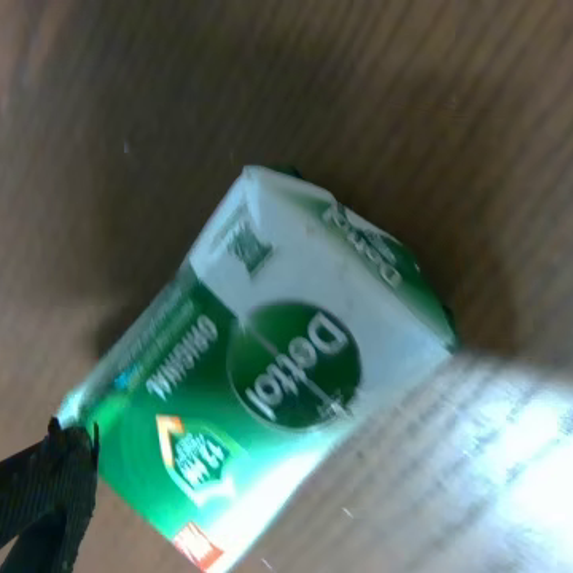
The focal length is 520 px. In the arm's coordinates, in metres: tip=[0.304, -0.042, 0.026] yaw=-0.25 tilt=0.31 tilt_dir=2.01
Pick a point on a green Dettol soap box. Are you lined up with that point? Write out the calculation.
Green Dettol soap box: at (295, 328)
Where the gripper would land: (359, 443)
Gap right in the picture ≈ -0.012 m
Gap up in the picture ≈ 0.025 m
Picture right, in the arm's axes = (cos(yaw), sin(yaw)) = (cos(-0.25), sin(-0.25)) = (0.969, -0.247)
Picture up, in the arm's axes = (-sin(yaw), cos(yaw)) = (0.247, 0.969)
Move = gap right * picture right + gap up * picture up = -0.012 * (0.969, -0.247) + 0.025 * (0.247, 0.969) = (-0.005, 0.027) m
Target = tip + move = (0.304, -0.042) + (-0.005, 0.027) = (0.299, -0.015) m
Length of the move = sqrt((-0.005)^2 + 0.027^2) = 0.027 m
Lined up (within 0.02 m)? 0.027 >= 0.02, so no
